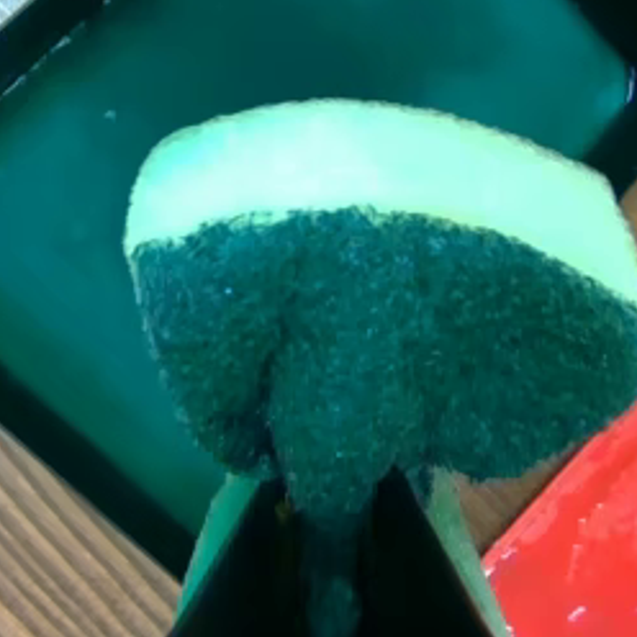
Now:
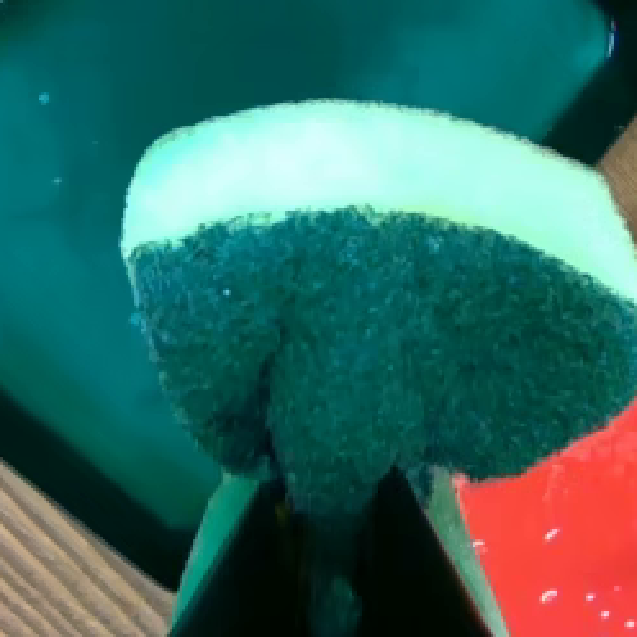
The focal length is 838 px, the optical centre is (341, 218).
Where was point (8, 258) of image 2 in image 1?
[61, 284]
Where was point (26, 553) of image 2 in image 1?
[69, 569]
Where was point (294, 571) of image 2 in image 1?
on the gripper
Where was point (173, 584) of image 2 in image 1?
hidden
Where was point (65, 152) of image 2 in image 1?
[116, 186]
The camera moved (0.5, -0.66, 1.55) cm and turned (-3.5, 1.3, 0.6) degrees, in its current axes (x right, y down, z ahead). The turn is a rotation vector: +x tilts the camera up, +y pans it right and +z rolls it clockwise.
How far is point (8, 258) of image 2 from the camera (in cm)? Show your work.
In image 1: (61, 284)
Lens distortion: small
Without the rotation = (61, 284) rotated by (3.5, -1.3, -0.6) degrees = (41, 236)
Disparity in x = 41 - 8 = 33 px
Pixels from centre = 41 - 341 = -300 px
Depth = (focal length × move right - pixels from centre × move ahead) / disparity = (838 × 0.5 - (-300) × 1.55) / 33 = (419 - (-465)) / 33 = 884 / 33 = 26.8 cm
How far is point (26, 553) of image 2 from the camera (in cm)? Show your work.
In image 1: (69, 569)
Lens distortion: small
Without the rotation = (69, 569) rotated by (3.5, -1.3, -0.6) degrees = (58, 515)
Disparity in y = 515 - 553 = -38 px
Pixels from centre = 515 - 218 = 297 px
Depth = (focal length × move down - pixels from centre × move ahead) / disparity = (838 × (-0.66) - 297 × 1.55) / (-38) = (-553.08 - 460.35) / (-38) = -1013.43 / (-38) = 26.7 cm
